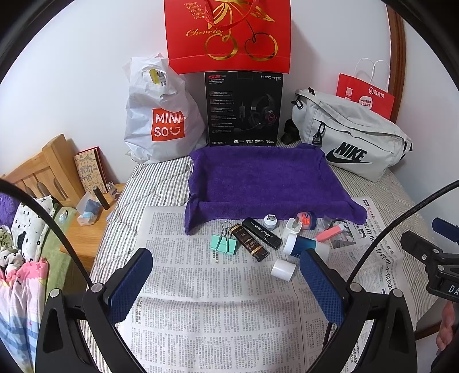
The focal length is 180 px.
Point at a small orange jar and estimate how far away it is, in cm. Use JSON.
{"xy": [305, 219], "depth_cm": 29.9}
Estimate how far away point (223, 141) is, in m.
0.51
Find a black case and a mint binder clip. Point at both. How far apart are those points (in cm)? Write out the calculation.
Black case: pixel (262, 232), depth ≈ 29.6 cm
Mint binder clip: pixel (224, 244), depth ≈ 28.1 cm
Gap in the image plane ≈ 6.7 cm
Depth gap = 29.6 − 28.1 = 1.5 cm
Total distance = √(gap in the image plane² + depth gap²) = √(6.7² + 1.5²) = 6.9 cm
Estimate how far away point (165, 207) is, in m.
0.35
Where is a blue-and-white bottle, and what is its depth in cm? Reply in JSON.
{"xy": [301, 244], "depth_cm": 24.9}
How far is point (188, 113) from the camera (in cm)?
37.7
